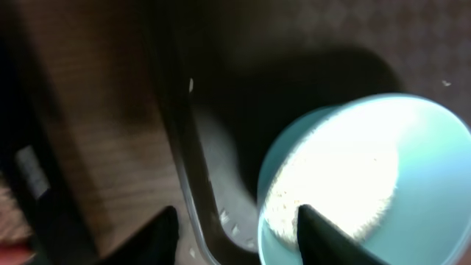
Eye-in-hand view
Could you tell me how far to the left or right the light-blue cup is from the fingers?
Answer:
Looks like 111 millimetres to the right.
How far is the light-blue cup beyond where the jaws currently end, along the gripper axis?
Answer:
Around 30 millimetres to go.
